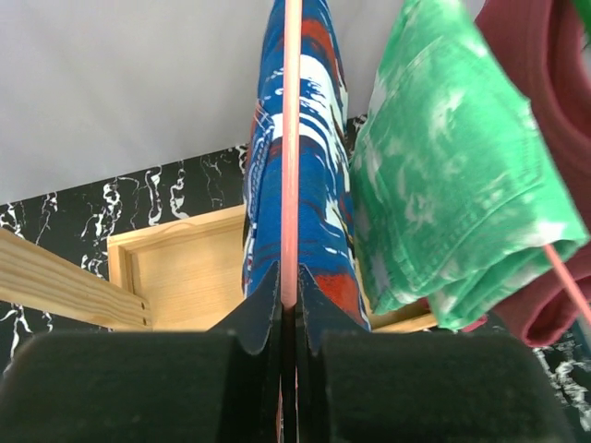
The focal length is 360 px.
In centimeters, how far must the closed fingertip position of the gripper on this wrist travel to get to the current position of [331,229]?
3.1

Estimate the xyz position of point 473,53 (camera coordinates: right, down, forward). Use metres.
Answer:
(0.120, -0.117, 0.243)

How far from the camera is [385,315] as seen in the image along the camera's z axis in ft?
1.663

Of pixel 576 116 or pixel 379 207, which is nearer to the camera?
pixel 576 116

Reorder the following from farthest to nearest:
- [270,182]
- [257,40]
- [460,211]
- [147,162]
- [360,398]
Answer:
[147,162] → [257,40] → [460,211] → [270,182] → [360,398]

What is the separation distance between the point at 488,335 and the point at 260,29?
473 millimetres

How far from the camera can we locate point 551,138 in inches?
10.63

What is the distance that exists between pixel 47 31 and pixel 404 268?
1.364ft

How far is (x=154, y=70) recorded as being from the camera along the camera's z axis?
439mm

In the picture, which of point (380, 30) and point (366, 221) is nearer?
point (366, 221)

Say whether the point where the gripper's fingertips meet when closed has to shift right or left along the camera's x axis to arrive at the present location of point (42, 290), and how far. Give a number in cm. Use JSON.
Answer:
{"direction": "left", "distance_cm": 20.5}

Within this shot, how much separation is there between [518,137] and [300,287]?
0.180m

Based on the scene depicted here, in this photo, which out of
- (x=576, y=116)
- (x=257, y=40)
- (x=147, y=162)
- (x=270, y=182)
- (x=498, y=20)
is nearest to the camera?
(x=270, y=182)

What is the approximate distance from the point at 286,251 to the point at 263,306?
0.054ft

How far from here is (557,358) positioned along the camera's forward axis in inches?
19.87

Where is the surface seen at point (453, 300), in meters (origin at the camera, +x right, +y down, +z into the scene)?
(0.151, 0.072, 0.343)

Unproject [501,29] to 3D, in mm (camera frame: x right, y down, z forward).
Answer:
(181, -173, 315)

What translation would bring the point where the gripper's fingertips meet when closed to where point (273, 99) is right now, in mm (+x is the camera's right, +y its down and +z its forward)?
(-10, -86, 41)

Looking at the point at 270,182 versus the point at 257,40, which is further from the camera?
the point at 257,40

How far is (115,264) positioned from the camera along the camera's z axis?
49.7cm

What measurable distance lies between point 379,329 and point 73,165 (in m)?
0.518

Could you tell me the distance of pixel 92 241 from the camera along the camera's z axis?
0.562m

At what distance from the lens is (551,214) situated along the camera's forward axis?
189 mm

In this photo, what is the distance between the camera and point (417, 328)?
0.471 metres

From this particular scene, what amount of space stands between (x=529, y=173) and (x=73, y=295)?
0.375m

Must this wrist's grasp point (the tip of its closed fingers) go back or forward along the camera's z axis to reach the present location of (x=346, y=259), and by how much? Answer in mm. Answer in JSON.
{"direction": "forward", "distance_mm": 19}

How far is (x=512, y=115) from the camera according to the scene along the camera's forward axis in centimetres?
22.0
